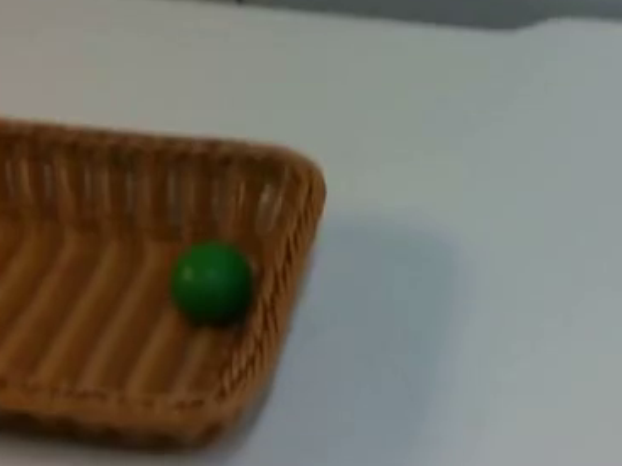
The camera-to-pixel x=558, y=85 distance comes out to seventy-two centimetres.
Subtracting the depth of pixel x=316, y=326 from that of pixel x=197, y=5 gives twenty-seven centimetres.
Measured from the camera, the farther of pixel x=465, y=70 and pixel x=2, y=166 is pixel x=465, y=70.
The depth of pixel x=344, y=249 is sixty-one centimetres.
